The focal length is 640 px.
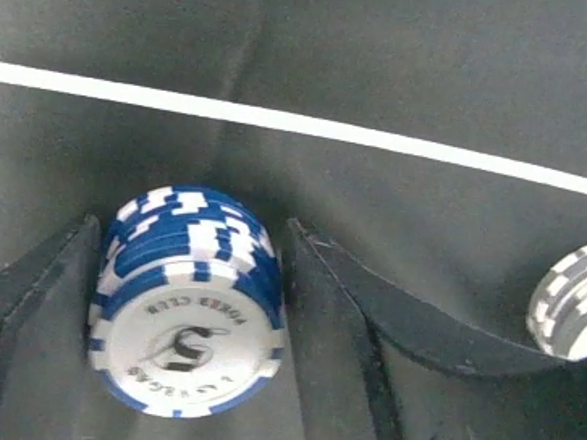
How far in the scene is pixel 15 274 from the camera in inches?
3.96

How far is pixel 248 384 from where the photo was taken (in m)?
0.141

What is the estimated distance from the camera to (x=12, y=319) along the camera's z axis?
0.083m

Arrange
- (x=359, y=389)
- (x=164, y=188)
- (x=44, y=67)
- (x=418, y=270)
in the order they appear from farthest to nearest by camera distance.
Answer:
(x=418, y=270) → (x=164, y=188) → (x=44, y=67) → (x=359, y=389)

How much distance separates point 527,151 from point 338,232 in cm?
4.9

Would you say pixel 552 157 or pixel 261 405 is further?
pixel 261 405

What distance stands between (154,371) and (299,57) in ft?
0.239

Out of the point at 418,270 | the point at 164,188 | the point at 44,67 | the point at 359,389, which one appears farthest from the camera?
the point at 418,270

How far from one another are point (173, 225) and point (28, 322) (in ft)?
0.165

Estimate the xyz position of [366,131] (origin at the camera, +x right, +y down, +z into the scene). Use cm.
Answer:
(1.6, -2.0, 14.8)

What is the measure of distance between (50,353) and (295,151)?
72 millimetres

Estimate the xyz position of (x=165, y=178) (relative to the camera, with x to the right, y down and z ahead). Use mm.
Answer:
(-29, -9, 144)

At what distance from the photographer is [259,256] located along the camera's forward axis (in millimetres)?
135

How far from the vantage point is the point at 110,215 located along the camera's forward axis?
0.146 m

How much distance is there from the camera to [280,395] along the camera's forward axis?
7.41 inches

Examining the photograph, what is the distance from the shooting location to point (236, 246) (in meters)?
0.132

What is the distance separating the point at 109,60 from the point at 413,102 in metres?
0.068

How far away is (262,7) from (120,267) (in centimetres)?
6.1

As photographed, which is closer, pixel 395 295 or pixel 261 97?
pixel 395 295

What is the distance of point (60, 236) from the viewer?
4.85 inches

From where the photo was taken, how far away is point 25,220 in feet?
0.466

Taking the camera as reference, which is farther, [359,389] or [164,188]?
[164,188]

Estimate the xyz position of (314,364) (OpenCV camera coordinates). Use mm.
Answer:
(3, 24, 112)
